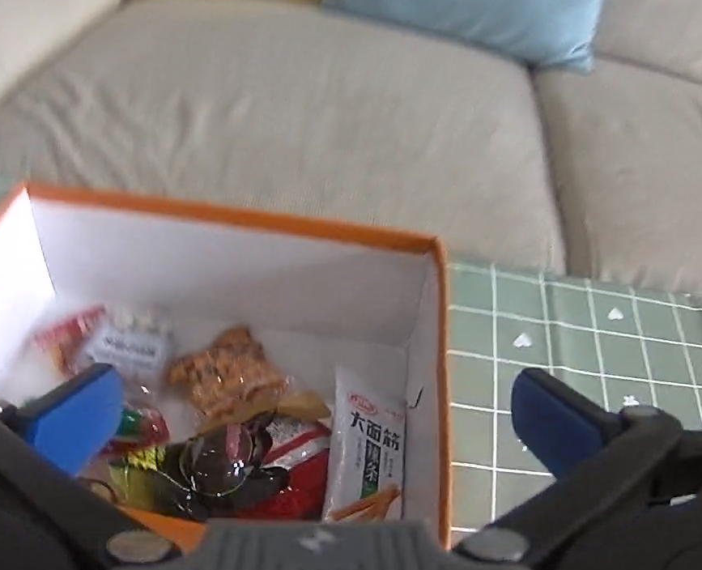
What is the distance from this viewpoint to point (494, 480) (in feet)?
1.287

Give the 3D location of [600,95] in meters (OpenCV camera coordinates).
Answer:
(0.372, -0.272, 0.811)

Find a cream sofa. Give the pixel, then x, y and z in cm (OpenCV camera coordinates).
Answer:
(262, 102), at (-10.3, -21.4, 68.6)

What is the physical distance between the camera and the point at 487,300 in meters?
0.513

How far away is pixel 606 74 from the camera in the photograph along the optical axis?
0.866m

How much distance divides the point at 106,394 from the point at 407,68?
0.750 metres

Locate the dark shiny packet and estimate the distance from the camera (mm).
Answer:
[218,460], 321 mm

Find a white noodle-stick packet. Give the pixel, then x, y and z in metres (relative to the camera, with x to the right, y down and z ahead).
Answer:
(369, 450), at (0.012, 0.103, 0.366)

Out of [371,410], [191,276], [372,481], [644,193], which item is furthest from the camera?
[644,193]

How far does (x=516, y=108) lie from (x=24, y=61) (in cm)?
70.0

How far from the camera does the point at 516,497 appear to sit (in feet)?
1.257

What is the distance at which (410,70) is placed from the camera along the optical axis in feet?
2.568

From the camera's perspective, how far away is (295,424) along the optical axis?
370 millimetres

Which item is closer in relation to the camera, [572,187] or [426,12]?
[572,187]

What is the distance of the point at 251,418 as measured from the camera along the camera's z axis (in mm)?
371

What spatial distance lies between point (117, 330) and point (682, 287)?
53.1cm

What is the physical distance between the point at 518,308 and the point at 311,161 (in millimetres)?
265

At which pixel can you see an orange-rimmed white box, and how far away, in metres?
(246, 219), 0.387 metres

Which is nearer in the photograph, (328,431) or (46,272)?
(328,431)

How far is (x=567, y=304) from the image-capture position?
521 millimetres

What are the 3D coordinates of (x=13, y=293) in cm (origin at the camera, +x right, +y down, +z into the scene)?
(-24.0, 1.0, 38.7)
